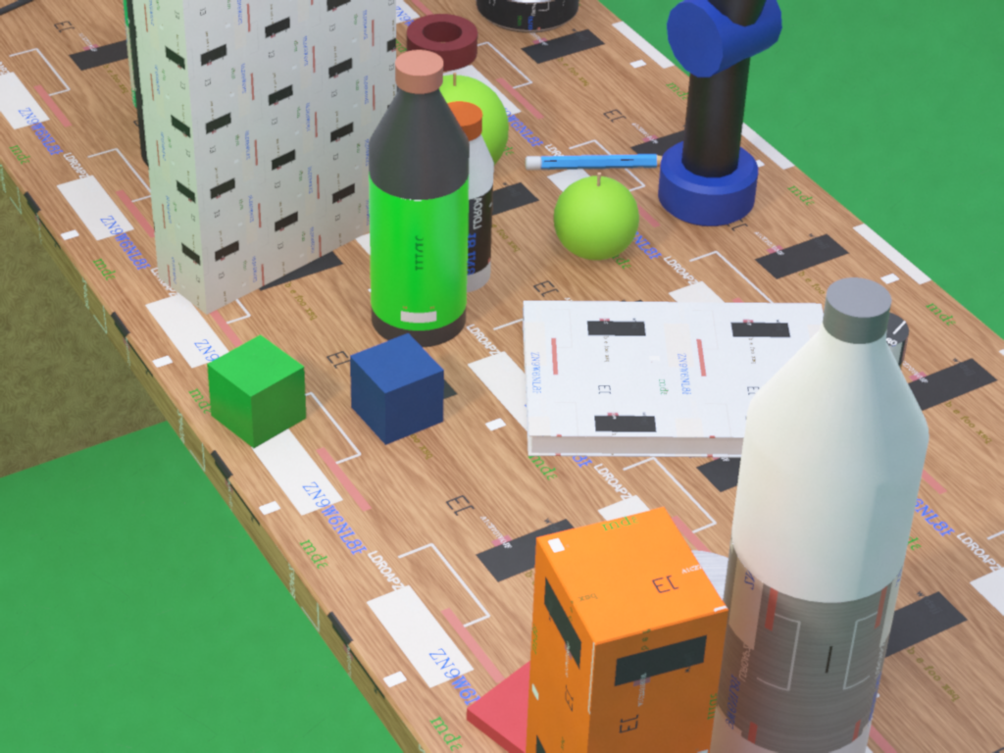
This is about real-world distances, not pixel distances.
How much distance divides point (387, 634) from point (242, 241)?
33.8 centimetres

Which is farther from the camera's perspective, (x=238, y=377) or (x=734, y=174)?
(x=734, y=174)

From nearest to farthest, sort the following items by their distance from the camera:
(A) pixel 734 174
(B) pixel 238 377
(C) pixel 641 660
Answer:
1. (C) pixel 641 660
2. (B) pixel 238 377
3. (A) pixel 734 174

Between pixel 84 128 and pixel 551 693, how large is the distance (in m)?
0.746

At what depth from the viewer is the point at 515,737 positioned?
3.908 ft

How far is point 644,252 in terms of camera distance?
5.091 ft

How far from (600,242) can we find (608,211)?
0.023m

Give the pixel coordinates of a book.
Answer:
(652, 374)

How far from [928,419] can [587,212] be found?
27.3 centimetres

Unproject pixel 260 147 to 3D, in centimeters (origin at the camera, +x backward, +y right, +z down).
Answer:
(-143.8, -15.9, -15.1)

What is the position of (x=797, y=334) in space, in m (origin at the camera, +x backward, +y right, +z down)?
(-1.456, 0.197, -0.028)

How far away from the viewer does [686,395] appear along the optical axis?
1405 mm

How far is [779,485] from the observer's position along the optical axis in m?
1.040

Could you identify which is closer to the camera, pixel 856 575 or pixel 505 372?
pixel 856 575

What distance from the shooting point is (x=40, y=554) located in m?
2.367

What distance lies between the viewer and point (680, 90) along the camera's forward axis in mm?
1717

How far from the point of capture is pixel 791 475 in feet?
3.383

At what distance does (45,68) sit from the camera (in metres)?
1.717

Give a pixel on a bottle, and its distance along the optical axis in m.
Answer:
(820, 536), 1.046 m
